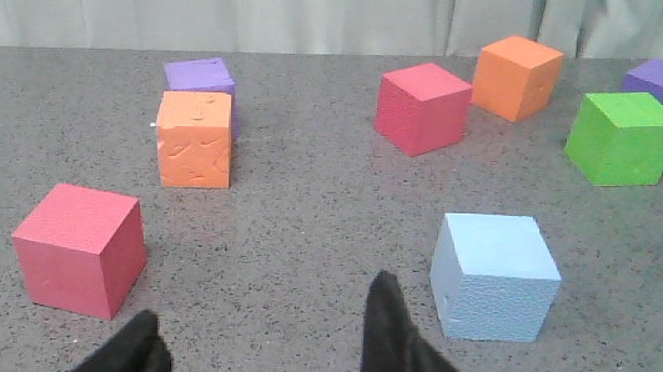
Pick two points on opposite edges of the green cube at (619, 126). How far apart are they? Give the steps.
Real size: about 8.1 cm
Endpoints: (619, 94), (619, 185)
Apparent size = 185 - 94 = 91 px
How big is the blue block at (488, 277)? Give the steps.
Real size: about 8.7 cm
Endpoints: (431, 274), (559, 281)
Apparent size = sqrt((559 - 431)^2 + (281 - 274)^2) = 128 px
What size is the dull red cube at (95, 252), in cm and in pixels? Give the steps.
Real size: about 9.7 cm
Endpoints: (12, 235), (146, 263)
Apparent size = sqrt((146 - 12)^2 + (263 - 235)^2) = 137 px
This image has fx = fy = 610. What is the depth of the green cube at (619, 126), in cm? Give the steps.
Distance = focal length * real size / apparent size = 610 * 8.1 / 91 = 54.3 cm
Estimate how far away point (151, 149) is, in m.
0.583
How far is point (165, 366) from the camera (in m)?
0.114
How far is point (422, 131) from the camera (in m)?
0.569
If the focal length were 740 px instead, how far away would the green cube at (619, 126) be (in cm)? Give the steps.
Distance = focal length * real size / apparent size = 740 * 8.1 / 91 = 65.9 cm
